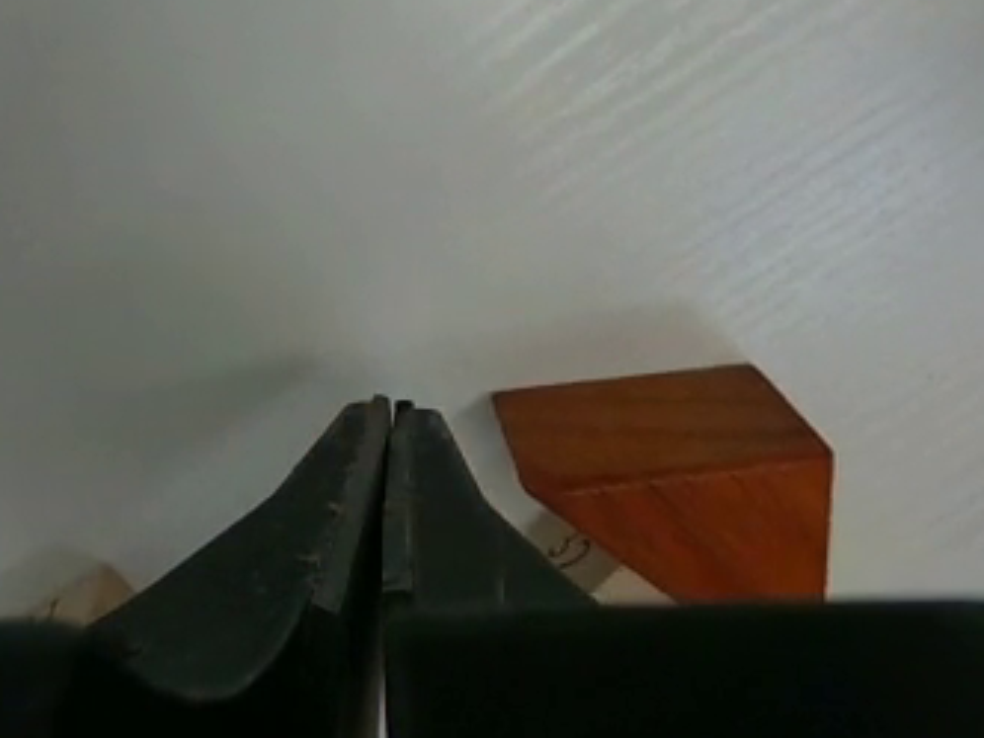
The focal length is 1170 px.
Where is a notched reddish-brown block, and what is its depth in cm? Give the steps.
Position in the image: (697, 475)
Endpoints: (525, 488), (830, 479)
Span in the image = sqrt((830 - 525)^2 + (488 - 479)^2) = 305 px
Physical span: about 4.0 cm
Distance = focal length * physical span / span in the image = 1170 * 4.0 / 305 = 15.3 cm
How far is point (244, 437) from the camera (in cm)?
17.0
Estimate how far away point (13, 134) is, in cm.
15.1
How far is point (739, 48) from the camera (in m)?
0.16
